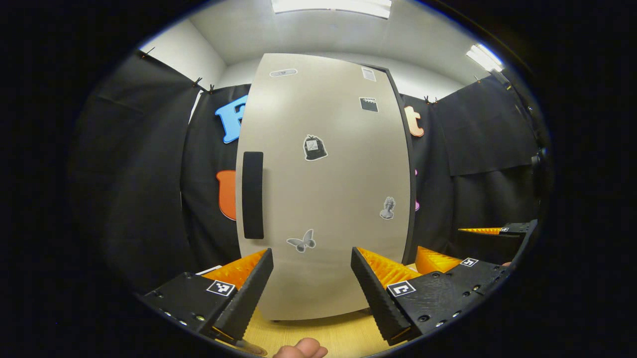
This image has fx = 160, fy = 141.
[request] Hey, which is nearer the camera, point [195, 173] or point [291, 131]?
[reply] point [291, 131]
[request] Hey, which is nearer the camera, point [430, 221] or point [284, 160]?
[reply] point [284, 160]
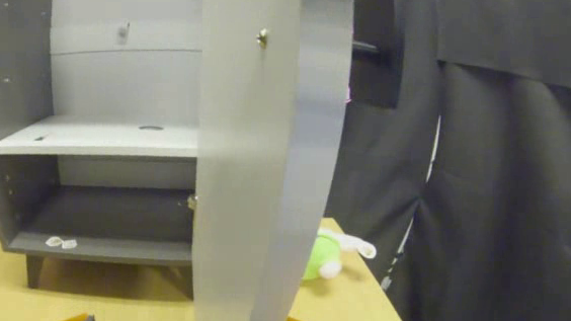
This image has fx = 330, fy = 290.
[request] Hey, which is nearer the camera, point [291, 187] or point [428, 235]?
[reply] point [291, 187]
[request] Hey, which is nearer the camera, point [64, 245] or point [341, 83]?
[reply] point [341, 83]
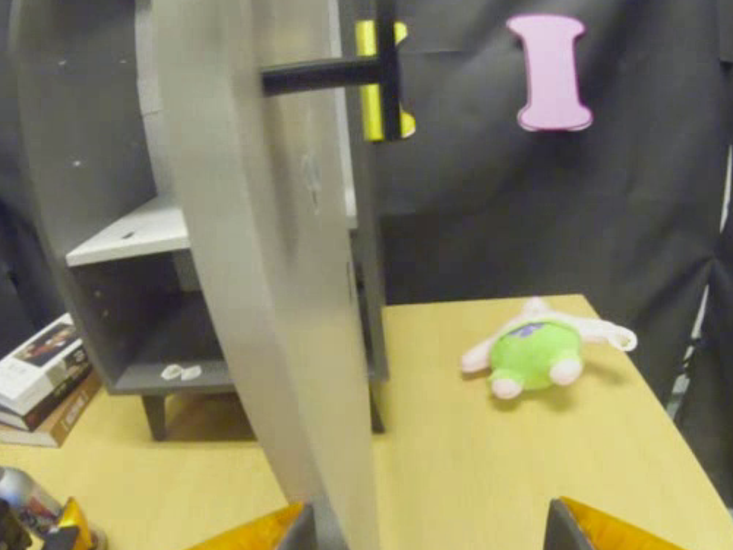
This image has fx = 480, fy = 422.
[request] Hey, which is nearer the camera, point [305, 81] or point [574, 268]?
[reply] point [305, 81]
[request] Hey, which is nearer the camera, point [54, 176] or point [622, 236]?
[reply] point [54, 176]
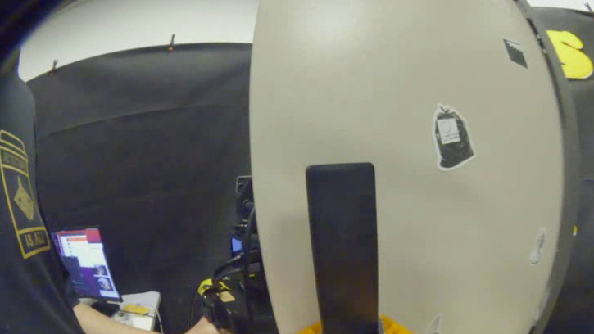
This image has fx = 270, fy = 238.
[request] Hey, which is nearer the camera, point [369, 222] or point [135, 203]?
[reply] point [369, 222]
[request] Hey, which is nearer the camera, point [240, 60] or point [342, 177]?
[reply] point [342, 177]
